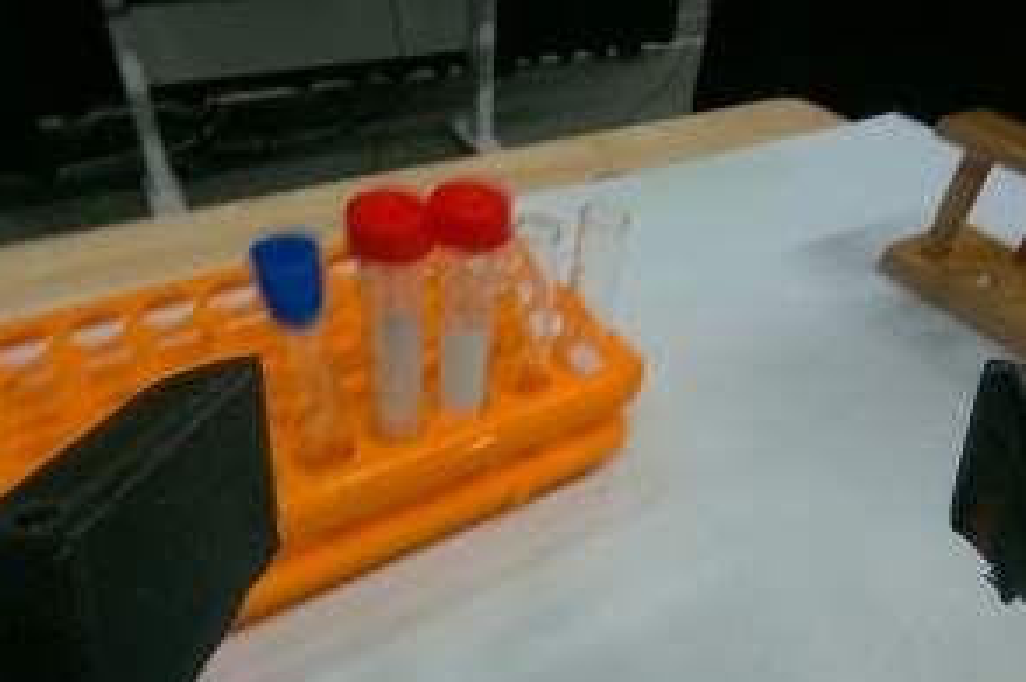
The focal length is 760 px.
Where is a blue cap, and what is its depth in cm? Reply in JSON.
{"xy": [281, 253], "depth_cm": 17.3}
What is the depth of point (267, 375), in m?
0.244
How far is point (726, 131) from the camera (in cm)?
59.4
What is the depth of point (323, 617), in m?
0.231
